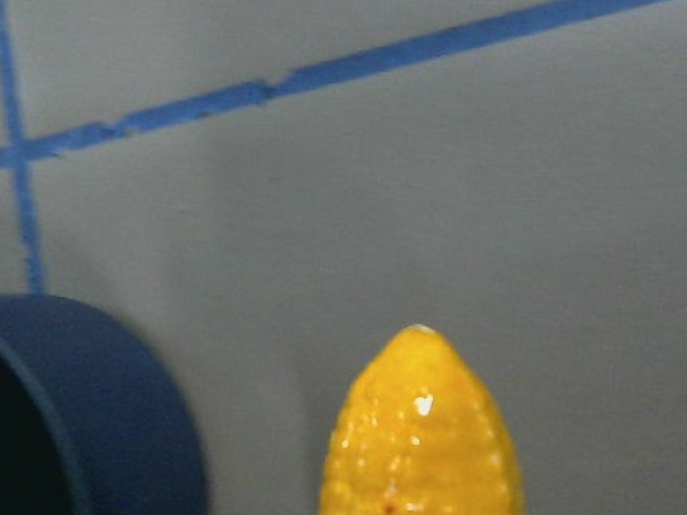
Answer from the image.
Taking depth into account, the surface at (653, 470) and the corn @ (424, 491) are 170 mm apart.
Taking depth into account, the surface at (181, 66) and the surface at (173, 342) are 120 mm apart.
Taking depth into account, the surface at (424, 396) and the surface at (291, 488) are 185 mm apart.
Taking depth into account, the surface at (5, 464) and the surface at (524, 272) are 252 mm apart.
Depth comparison of the corn @ (424, 491) and the surface at (653, 470): the farther is the surface at (653, 470).
The scene depth at the surface at (424, 396) is 114 mm.
The distance from the camera to the surface at (173, 342) is 299 mm.
Looking at the surface at (181, 66) and the surface at (524, 272), the one further back is the surface at (181, 66).
